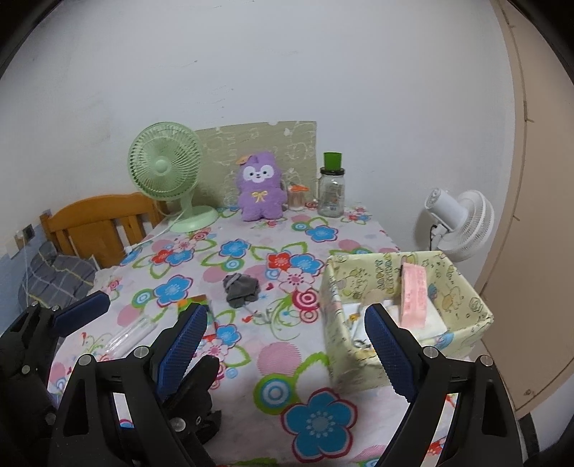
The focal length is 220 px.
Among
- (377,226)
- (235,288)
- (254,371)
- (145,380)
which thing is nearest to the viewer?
(145,380)

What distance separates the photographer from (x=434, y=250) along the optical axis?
0.701 metres

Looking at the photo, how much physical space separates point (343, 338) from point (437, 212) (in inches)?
26.67

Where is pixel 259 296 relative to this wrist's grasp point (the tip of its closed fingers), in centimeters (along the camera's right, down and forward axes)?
(-4.5, 5.0, 24.3)

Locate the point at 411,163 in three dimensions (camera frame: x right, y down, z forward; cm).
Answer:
(47.3, -31.1, 68.9)

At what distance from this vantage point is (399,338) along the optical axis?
0.078 metres

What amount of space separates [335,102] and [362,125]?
12.1 centimetres

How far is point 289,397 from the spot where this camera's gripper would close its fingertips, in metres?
0.166

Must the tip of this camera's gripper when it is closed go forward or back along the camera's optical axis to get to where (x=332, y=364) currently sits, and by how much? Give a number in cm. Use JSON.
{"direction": "forward", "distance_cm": 9.0}

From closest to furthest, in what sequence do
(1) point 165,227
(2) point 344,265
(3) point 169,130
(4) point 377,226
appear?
1. (2) point 344,265
2. (3) point 169,130
3. (4) point 377,226
4. (1) point 165,227

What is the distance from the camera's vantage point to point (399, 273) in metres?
0.299

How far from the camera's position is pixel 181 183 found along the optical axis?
20.18 inches

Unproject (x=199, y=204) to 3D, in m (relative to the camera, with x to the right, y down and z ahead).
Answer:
(-0.315, -0.154, 0.758)

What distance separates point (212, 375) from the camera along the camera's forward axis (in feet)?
0.312

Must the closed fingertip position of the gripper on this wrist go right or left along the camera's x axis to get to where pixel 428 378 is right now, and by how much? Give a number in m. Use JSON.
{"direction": "right", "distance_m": 0.048}

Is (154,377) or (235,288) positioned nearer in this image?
(154,377)

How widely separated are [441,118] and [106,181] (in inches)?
53.86

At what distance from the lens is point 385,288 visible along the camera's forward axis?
0.309 metres

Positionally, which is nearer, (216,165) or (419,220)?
(216,165)

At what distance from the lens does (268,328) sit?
0.312m

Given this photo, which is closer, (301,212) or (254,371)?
(254,371)

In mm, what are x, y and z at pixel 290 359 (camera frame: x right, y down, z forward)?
(7, 148, 265)

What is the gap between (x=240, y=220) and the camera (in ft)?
2.133

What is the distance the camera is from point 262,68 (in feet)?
1.735

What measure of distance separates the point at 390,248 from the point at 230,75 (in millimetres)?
696

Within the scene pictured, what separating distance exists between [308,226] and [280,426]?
48.3 cm

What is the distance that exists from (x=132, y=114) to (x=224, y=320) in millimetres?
788
